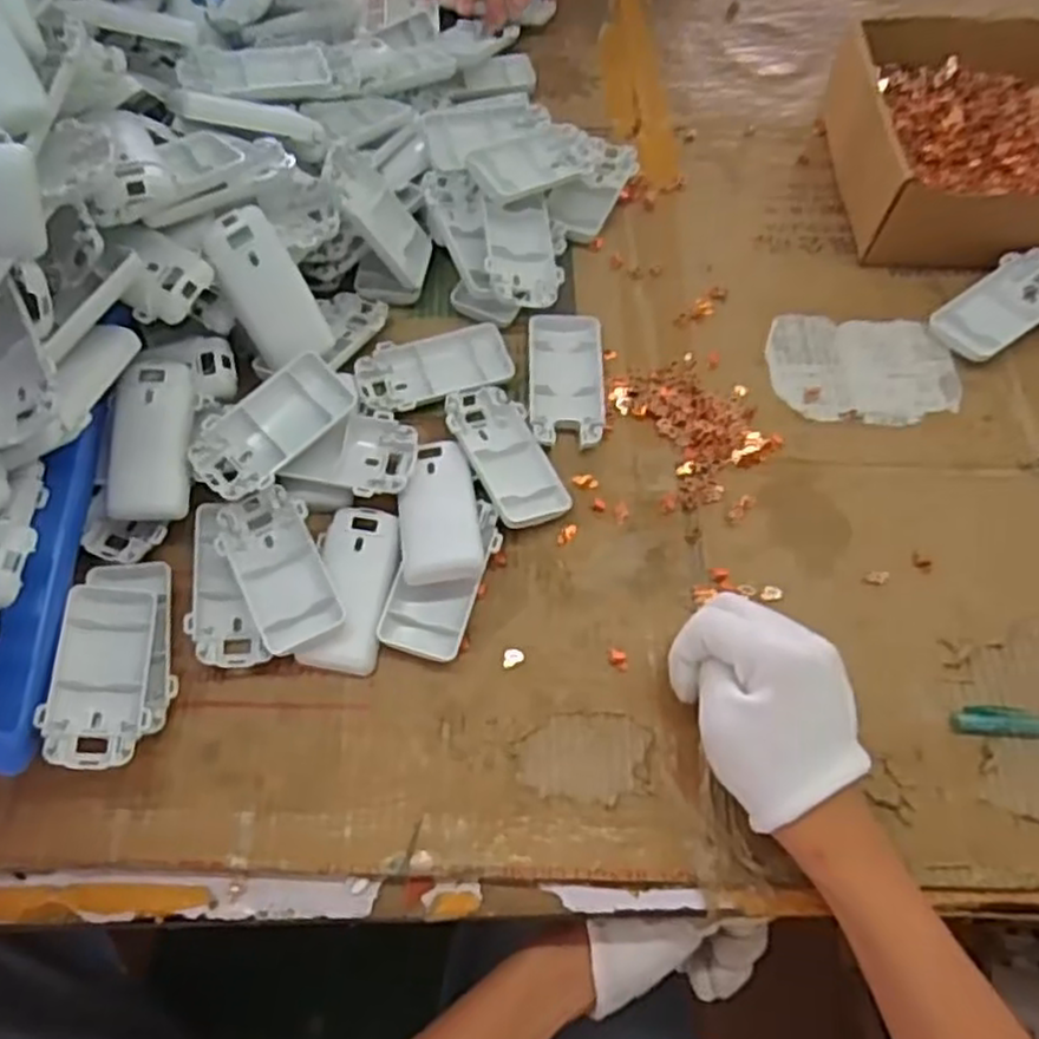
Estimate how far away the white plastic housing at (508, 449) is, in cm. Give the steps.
Edges: (471, 389), (542, 523)
Real span ≈ 9.0 cm
Apparent span = √((542 - 471)² + (523 - 389)²) = 152 px
Focal length ≈ 860 px
Depth = focal length · real span / apparent span = 860 · 9.0 / 152 = 50.9 cm
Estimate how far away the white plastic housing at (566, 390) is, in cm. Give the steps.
Edges: (580, 315), (582, 449)
Real span ≈ 8.4 cm
Apparent span = √((582 - 580)² + (449 - 315)²) = 134 px
Depth = focal length · real span / apparent span = 860 · 8.4 / 134 = 53.9 cm
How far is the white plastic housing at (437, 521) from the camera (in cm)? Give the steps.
Edges: (429, 444), (448, 582)
Real span ≈ 8.0 cm
Apparent span = √((448 - 429)² + (582 - 444)²) = 139 px
Depth = focal length · real span / apparent span = 860 · 8.0 / 139 = 49.5 cm
